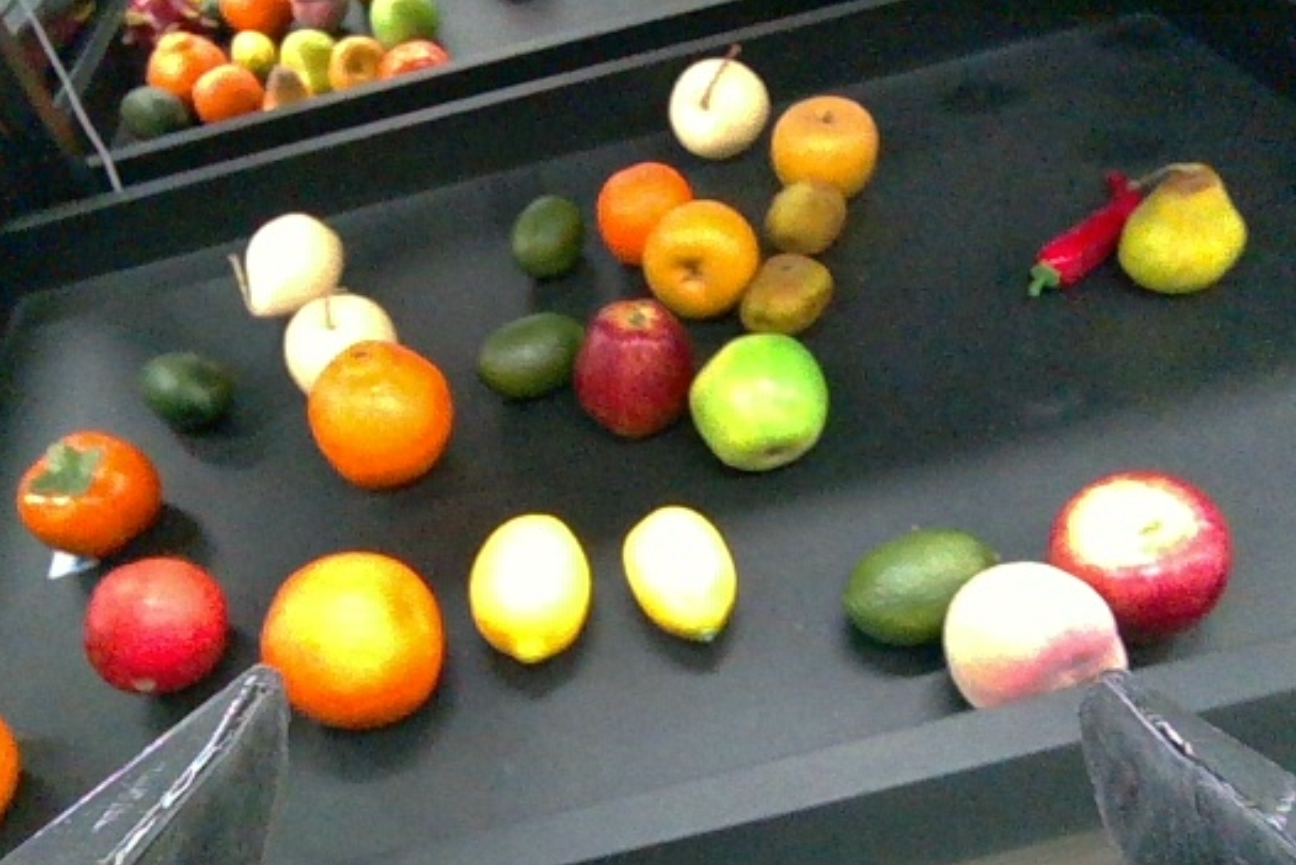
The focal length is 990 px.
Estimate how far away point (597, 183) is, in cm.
93.9
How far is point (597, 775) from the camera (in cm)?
50.9
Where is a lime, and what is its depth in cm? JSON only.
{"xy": [917, 587], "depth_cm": 50.1}
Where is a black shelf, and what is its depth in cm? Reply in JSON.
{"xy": [991, 356], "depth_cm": 66.4}
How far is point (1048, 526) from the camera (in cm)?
56.0
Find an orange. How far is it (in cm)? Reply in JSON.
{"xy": [353, 641], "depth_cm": 51.2}
